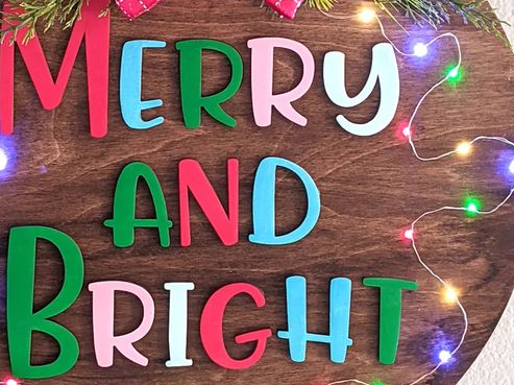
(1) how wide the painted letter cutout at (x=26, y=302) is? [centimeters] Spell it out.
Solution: five centimetres
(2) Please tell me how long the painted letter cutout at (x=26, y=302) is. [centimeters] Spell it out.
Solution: ten centimetres
